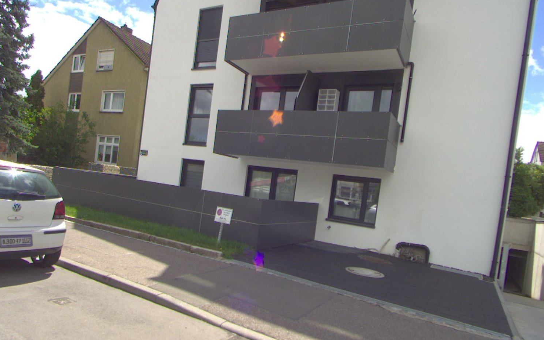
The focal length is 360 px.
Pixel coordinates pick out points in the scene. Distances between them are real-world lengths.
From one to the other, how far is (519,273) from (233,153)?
25637 millimetres

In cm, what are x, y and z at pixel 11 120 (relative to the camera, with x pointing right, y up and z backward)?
(-1279, 233, -1736)

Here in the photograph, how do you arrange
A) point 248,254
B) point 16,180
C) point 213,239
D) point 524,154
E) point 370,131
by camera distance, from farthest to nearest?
point 524,154 → point 370,131 → point 213,239 → point 248,254 → point 16,180

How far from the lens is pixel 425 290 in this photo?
6.50 metres

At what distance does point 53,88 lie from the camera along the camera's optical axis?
26459mm

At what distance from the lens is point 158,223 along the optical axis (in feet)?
30.7

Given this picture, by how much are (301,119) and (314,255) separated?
3663 millimetres

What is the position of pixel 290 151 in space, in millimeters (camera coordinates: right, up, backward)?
(503, 489, -10194)

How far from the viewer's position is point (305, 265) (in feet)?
23.7

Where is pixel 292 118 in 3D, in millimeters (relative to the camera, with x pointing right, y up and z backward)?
(556, 1360, -10271)

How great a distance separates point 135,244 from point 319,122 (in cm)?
555

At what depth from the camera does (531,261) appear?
22.9 m

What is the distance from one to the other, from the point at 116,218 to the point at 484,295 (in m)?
8.60

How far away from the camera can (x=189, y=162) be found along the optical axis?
46.0ft

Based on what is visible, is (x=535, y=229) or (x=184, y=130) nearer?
(x=184, y=130)

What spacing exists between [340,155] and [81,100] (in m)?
21.7

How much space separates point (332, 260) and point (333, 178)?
3337mm

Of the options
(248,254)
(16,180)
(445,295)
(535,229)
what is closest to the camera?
(16,180)

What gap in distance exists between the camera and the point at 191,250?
7065 mm

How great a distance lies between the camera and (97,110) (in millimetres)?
23893

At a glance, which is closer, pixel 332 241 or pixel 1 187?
pixel 1 187

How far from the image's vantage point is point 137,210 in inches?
388

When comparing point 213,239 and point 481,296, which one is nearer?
point 481,296
